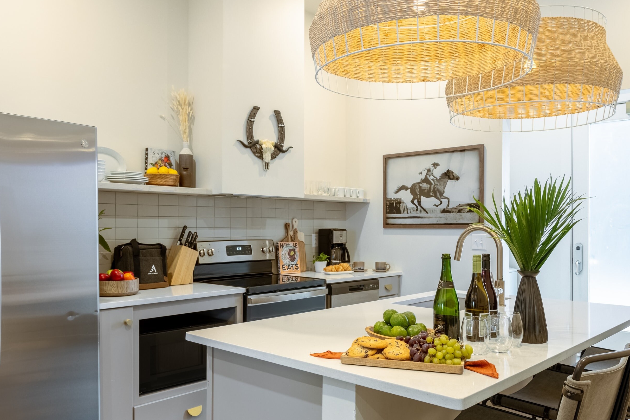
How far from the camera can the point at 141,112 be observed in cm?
364

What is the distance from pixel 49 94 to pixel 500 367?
287 centimetres

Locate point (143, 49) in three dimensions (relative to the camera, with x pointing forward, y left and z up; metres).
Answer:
(3.67, 1.15, 1.08)

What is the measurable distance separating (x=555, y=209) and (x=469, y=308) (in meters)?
0.48

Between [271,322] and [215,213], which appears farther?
[215,213]

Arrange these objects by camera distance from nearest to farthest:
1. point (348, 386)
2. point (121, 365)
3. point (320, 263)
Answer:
point (348, 386) → point (121, 365) → point (320, 263)

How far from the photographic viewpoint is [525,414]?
233 cm

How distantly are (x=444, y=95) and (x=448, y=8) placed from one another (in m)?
0.89

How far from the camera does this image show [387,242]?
4784mm

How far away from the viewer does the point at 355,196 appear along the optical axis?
16.0 ft

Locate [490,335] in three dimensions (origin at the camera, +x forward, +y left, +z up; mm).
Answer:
(1737, -558, -400)

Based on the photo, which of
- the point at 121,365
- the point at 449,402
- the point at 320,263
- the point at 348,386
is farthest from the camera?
the point at 320,263

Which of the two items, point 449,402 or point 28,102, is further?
point 28,102

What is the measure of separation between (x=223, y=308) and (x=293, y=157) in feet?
4.52

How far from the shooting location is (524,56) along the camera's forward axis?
176 cm

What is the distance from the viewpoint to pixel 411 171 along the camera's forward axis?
460 centimetres

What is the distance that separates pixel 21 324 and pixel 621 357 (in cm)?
224

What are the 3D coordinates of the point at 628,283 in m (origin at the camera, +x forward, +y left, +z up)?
(4.70, -2.69, -0.63)

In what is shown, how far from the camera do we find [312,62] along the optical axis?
16.6ft

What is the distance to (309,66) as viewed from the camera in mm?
4875

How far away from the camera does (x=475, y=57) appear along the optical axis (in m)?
1.89

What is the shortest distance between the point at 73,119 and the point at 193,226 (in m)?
1.05

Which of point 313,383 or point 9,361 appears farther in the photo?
point 9,361
